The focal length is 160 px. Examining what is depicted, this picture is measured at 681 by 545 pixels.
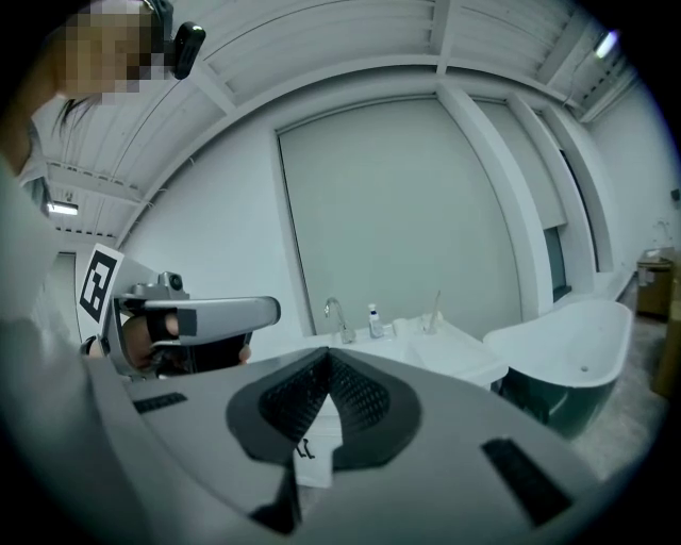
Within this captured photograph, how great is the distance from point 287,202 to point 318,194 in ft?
0.743

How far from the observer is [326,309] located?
2.206 feet

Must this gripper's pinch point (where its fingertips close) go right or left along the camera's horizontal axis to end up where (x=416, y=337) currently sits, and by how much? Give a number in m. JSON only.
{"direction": "right", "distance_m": 0.346}

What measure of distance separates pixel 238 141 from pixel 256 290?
4.134 feet

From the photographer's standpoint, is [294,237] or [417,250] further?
[294,237]

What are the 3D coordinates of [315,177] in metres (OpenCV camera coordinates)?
(-0.167, -0.667, 1.036)

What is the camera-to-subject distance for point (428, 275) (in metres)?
0.895

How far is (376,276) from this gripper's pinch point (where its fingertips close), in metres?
0.873

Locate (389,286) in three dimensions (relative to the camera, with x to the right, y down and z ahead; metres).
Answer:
(0.303, 0.092, 0.932)

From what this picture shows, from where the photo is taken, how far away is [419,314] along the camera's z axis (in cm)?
89.4

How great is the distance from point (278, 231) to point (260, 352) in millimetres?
757

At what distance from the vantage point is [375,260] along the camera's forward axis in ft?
3.127

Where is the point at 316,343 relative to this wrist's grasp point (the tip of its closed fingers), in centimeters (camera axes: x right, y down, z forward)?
(-11.0, 31.8, 68.1)

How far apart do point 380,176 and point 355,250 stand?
536 mm

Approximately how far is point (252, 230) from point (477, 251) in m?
1.428

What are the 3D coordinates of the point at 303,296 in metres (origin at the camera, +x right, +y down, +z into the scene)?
(-0.223, 0.157, 0.993)

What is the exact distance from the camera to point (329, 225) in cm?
100.8

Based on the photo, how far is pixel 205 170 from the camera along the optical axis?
105.3 cm

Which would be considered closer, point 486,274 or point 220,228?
point 486,274

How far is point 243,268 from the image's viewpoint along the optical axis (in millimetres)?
927

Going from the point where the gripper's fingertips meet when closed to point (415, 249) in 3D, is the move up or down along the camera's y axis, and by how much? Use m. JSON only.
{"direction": "up", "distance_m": 0.186}

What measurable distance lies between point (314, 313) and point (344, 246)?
46.5cm

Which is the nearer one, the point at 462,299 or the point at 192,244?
the point at 462,299

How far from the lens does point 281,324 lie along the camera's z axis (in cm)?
87.3

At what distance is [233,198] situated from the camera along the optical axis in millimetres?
965
